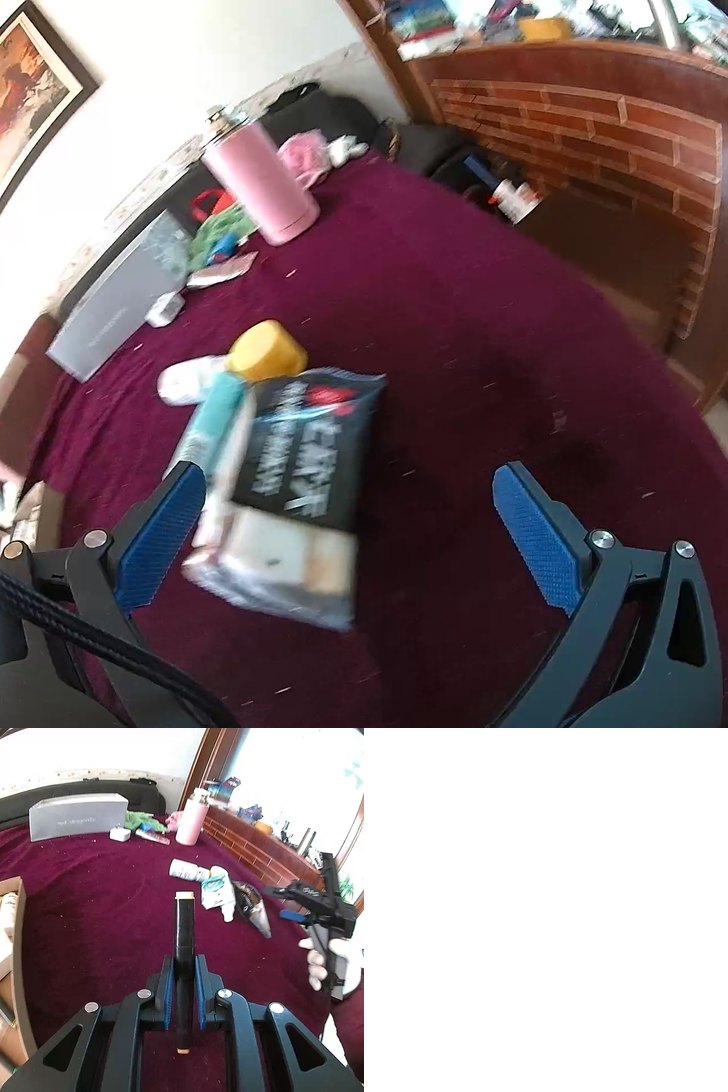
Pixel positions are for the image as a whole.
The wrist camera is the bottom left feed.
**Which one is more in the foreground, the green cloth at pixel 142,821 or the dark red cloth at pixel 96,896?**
The dark red cloth, by the look of it.

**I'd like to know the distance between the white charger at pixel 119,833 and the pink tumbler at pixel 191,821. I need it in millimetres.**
206 millimetres or so.

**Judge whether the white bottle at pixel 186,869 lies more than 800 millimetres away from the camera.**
no

